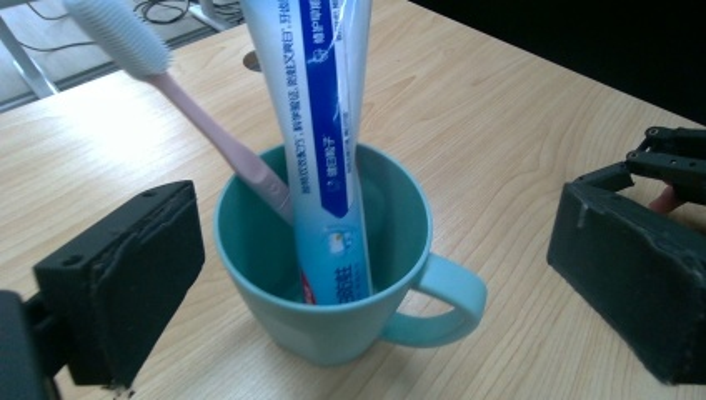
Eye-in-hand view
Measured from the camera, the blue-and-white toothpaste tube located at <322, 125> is 13.0 centimeters away.
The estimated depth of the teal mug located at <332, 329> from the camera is 13.6 centimeters.
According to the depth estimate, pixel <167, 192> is 8.4 centimeters from the camera.
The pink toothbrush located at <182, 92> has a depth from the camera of 12.8 centimeters.
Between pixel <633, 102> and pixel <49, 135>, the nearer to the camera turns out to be pixel <49, 135>.
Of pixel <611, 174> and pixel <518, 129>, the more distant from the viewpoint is pixel <518, 129>.
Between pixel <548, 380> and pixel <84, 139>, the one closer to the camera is pixel <548, 380>.
